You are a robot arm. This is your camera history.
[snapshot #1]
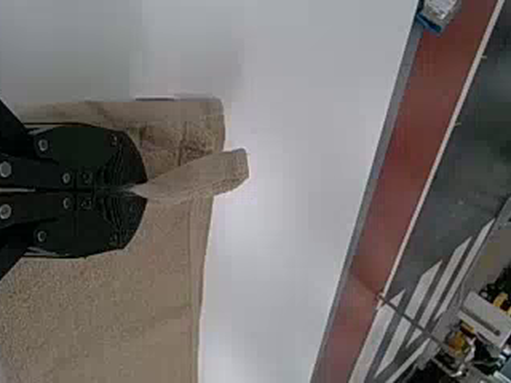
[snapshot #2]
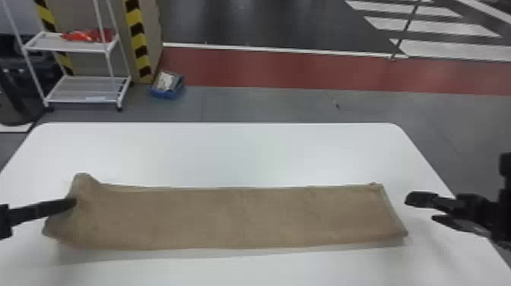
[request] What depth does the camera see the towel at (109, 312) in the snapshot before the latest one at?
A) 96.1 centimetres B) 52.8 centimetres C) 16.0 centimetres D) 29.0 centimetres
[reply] D
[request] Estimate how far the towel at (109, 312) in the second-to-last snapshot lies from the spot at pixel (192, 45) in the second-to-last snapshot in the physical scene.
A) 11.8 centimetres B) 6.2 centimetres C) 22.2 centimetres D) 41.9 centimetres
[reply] C
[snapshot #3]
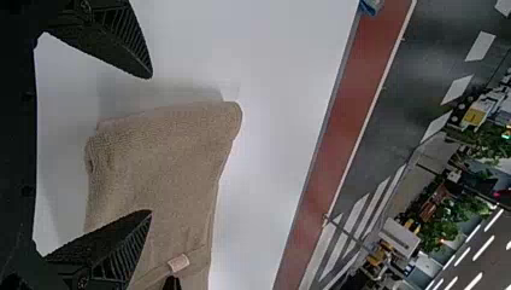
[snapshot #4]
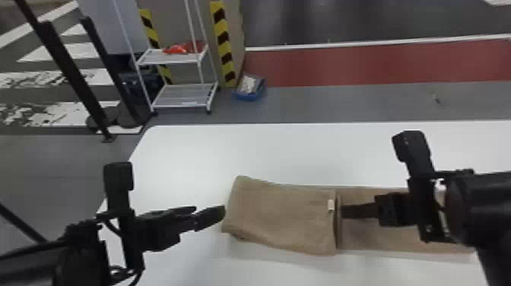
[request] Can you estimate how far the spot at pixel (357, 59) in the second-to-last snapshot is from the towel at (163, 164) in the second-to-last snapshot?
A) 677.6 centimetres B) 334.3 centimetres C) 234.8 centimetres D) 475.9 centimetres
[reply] C
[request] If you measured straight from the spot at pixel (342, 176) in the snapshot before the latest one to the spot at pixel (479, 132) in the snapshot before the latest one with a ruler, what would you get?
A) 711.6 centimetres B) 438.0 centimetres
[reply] A
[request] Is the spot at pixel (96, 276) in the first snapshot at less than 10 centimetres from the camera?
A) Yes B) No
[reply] B
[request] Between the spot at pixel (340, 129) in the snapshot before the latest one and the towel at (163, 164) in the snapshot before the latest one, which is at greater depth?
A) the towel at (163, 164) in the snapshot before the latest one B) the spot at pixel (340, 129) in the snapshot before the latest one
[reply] B
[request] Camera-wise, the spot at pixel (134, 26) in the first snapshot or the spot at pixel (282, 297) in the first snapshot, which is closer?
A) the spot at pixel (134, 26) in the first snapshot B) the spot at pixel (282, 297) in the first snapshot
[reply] A
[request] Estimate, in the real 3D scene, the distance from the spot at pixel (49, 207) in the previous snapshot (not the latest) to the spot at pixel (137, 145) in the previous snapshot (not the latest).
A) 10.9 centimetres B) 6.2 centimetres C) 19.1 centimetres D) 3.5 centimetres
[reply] A
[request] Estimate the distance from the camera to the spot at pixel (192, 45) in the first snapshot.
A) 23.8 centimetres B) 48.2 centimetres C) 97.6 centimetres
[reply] A
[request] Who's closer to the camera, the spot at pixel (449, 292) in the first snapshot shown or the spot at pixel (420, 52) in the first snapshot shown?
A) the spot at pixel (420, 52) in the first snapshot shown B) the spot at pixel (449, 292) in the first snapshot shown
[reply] A
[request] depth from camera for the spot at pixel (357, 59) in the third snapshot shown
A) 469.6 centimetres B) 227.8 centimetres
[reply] B
